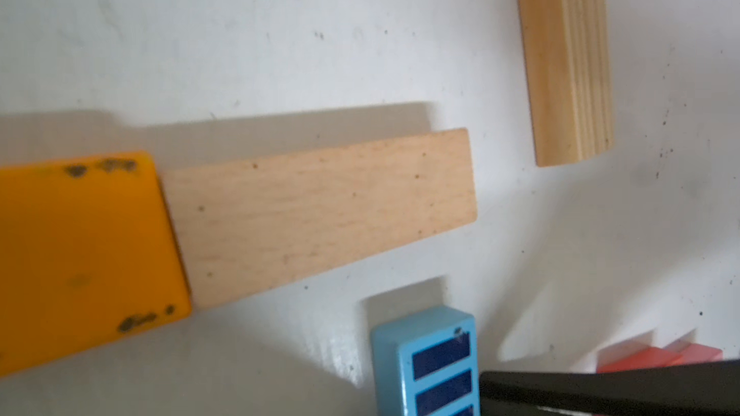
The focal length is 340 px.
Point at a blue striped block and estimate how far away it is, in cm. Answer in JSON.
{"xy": [440, 409], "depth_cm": 9.3}
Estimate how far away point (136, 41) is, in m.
0.065
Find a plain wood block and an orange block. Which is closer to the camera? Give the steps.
Plain wood block: pixel (323, 214), depth ≈ 7.4 cm
Orange block: pixel (25, 271), depth ≈ 5.2 cm
Comparison: 5.2 < 7.4
Closer: orange block
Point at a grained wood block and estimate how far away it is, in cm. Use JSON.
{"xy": [565, 59], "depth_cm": 11.0}
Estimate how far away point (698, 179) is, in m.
0.204
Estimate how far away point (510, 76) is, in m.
0.117
